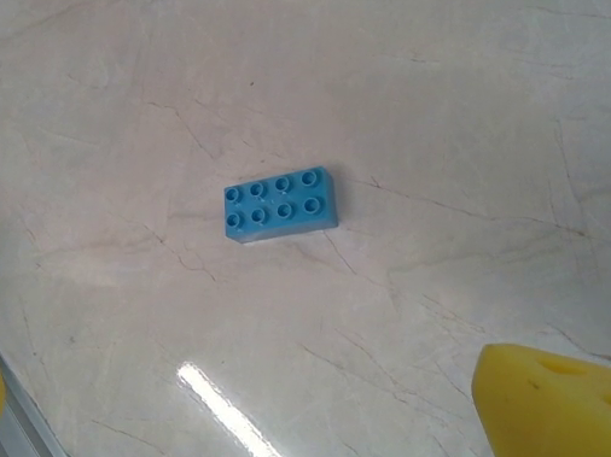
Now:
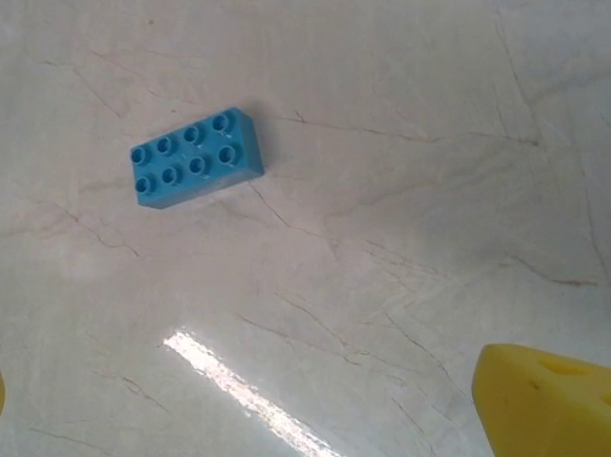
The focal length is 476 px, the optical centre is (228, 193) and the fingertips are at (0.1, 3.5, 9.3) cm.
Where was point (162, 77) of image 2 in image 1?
[256, 131]
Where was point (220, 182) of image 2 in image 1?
[300, 227]
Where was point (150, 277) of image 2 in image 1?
[223, 300]
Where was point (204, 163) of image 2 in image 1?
[290, 209]
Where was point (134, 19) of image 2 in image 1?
[237, 79]
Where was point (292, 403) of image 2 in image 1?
[341, 429]
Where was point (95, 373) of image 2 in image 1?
[161, 378]
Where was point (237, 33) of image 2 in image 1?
[327, 104]
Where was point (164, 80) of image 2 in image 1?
[258, 134]
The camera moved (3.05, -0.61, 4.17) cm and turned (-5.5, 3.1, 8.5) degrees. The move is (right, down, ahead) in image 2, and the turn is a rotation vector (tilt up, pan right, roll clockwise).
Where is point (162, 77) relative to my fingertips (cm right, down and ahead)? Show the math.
Same point in image 1: (256, 131)
Lens distortion: small
Without the rotation = (256, 131) rotated by (5.5, -3.1, -8.5) degrees = (218, 82)
Disparity in x = 218 − 162 = 56 px
Pixels from centre = 218 − 228 = -10 px
Depth = (focal length × move right − pixels from centre × move ahead) / disparity = (476 × 3.05 − (-10) × 4.17) / 56 = (1451.8 − (-41.7)) / 56 = 1493.5 / 56 = 26.7 cm
Right of the camera = (x − centre x) × depth / focal length = (162 − 228) × 26.7 / 476 = -3.7 cm
Down from the camera = (y − centre y) × depth / focal length = (77 − 193) × 26.7 / 476 = -6.5 cm
Offset = (right, down, depth) − fingertips = (-3.7, -6.5, 26.7) − (0.1, 3.5, 9.3) = (-3.8, -10.0, 17.4) cm
If I closed now, would that point be between the fingertips? no
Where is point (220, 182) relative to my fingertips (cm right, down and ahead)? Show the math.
Same point in image 1: (300, 227)
Lens distortion: small
Without the rotation = (300, 227) rotated by (5.5, -3.1, -8.5) degrees = (275, 172)
Disparity in x = 275 − 220 = 55 px
Pixels from centre = 275 − 228 = 47 px
Depth = (focal length × move right − pixels from centre × move ahead) / disparity = (476 × 3.05 − 47 × 4.17) / 55 = (1451.8 − 195.99) / 55 = 1255.81 / 55 = 22.8 cm
Right of the camera = (x − centre x) × depth / focal length = (220 − 228) × 22.8 / 476 = -0.4 cm
Down from the camera = (y − centre y) × depth / focal length = (182 − 193) × 22.8 / 476 = -0.5 cm
Offset = (right, down, depth) − fingertips = (-0.4, -0.5, 22.8) − (0.1, 3.5, 9.3) = (-0.5, -4.0, 13.5) cm
If I closed now, would that point be between the fingertips? no
